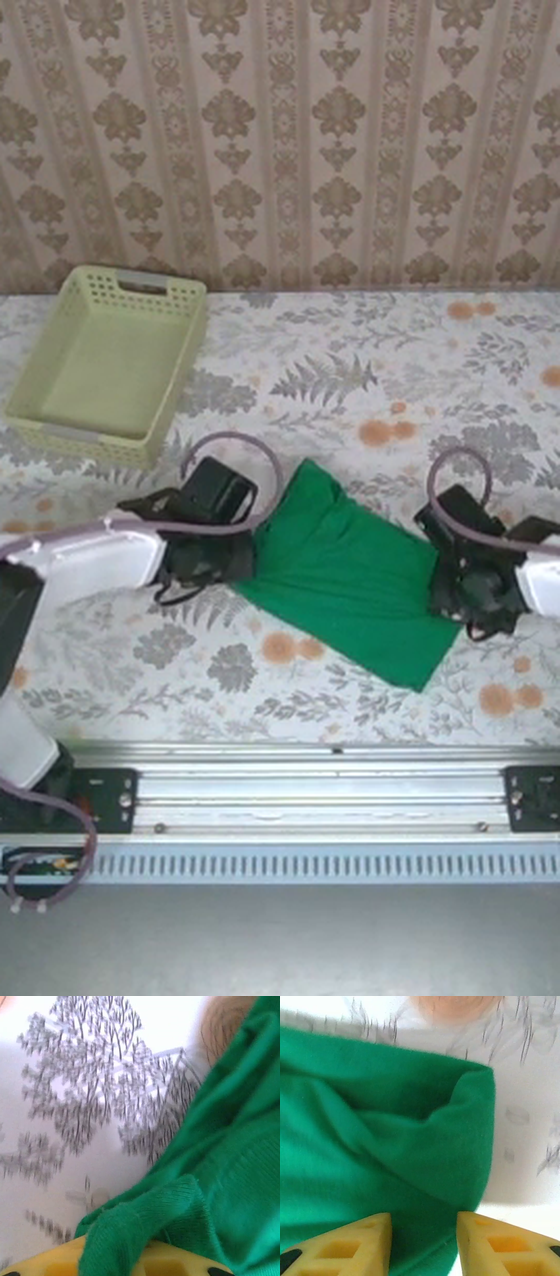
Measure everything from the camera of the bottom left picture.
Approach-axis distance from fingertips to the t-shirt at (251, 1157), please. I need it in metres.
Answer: Approx. 0.006 m
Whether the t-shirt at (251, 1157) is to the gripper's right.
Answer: Yes
